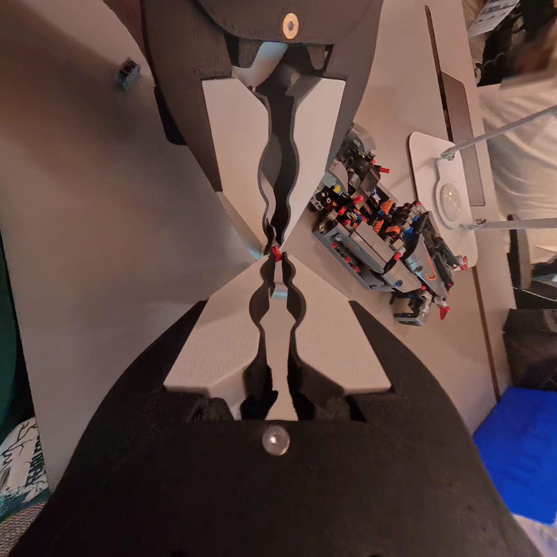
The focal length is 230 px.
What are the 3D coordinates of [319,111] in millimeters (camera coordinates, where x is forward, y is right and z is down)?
(107, 19, -76)

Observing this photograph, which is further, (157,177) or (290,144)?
(157,177)

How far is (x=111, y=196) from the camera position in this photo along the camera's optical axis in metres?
0.163

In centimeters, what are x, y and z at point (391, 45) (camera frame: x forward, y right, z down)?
(35.7, 17.2, -35.5)

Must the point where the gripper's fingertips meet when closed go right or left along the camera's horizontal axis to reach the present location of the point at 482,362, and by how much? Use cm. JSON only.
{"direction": "right", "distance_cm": 35.9}

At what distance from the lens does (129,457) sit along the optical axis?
0.047 metres

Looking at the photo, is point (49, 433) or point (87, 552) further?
point (49, 433)

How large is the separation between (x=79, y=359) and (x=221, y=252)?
0.117 m

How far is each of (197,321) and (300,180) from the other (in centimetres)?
9.1

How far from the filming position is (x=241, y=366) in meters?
0.069

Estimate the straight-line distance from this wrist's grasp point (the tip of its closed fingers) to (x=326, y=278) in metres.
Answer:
0.114

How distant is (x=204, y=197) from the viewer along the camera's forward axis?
0.195 metres

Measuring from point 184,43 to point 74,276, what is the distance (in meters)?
0.145

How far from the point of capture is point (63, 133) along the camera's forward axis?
15.2cm

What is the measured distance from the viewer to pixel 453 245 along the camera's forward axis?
39.2 centimetres

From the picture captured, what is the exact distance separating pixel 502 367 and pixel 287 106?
609mm

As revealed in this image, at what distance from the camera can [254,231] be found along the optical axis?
134mm

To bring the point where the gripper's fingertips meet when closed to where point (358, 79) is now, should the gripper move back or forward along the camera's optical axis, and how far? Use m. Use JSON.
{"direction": "back", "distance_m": 0.047}

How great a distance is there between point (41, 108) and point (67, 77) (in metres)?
0.029

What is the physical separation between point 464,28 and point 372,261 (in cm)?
66.6

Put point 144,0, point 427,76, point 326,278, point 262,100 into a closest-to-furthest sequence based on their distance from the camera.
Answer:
1. point 144,0
2. point 262,100
3. point 326,278
4. point 427,76

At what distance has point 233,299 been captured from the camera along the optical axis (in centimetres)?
9.4

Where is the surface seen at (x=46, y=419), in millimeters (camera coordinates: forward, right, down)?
(136, -136, 83)

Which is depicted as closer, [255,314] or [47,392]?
[255,314]

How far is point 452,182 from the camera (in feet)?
1.335

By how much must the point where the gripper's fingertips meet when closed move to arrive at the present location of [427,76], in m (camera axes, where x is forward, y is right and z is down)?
(0.252, 0.258, -0.335)

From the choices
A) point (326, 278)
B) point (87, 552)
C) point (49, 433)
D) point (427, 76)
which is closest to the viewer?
point (87, 552)
